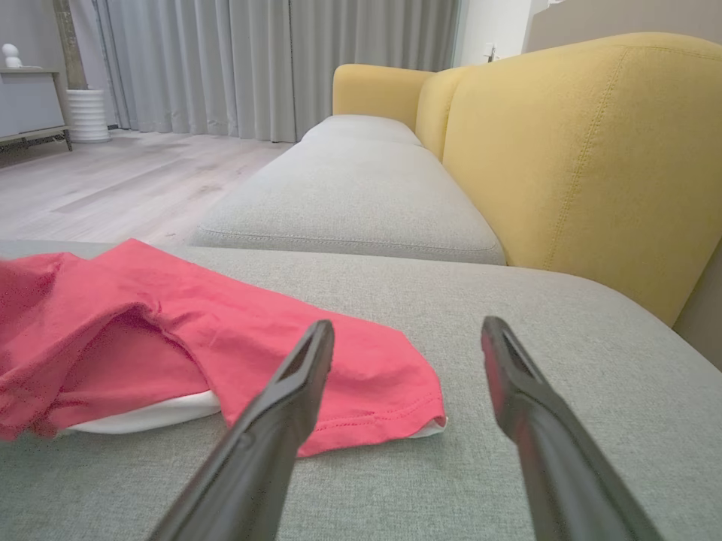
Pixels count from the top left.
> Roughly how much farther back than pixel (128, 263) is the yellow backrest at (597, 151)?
0.7 feet
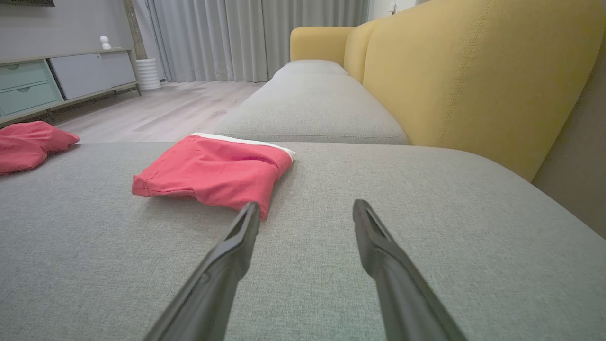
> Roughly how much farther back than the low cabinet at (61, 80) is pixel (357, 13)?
4.2 feet
